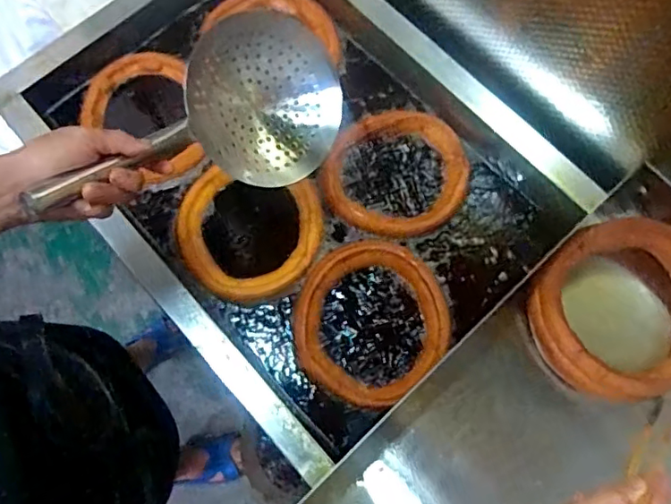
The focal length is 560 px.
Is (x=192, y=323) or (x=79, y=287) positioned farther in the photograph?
(x=79, y=287)

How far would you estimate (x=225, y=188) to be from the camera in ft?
2.947

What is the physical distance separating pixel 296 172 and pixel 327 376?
0.987 feet

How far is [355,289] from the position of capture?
2.807 feet

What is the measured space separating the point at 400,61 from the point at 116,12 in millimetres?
493

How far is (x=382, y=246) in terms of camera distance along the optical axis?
865mm

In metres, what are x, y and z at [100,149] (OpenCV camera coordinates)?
(-0.213, -0.092, 0.503)

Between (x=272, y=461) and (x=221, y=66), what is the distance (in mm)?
1110

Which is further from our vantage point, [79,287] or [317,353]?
[79,287]

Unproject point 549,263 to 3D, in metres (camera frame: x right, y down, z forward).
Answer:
(0.264, 0.014, 0.693)

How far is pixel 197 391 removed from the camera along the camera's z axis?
5.136 feet

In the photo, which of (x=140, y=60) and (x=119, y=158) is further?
(x=140, y=60)

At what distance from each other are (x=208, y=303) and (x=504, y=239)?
0.470 metres

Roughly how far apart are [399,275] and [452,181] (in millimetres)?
178

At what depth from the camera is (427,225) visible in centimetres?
87.7

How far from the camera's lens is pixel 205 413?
1541mm

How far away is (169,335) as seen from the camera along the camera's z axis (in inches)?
63.34

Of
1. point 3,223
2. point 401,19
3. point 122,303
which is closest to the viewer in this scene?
point 3,223

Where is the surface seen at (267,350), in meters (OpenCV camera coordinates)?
(-0.101, 0.145, 0.823)

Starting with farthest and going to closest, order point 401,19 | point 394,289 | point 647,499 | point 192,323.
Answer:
point 401,19 → point 394,289 → point 192,323 → point 647,499

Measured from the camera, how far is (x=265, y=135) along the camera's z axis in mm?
717

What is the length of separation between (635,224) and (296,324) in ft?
1.586

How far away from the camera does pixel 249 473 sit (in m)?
1.457
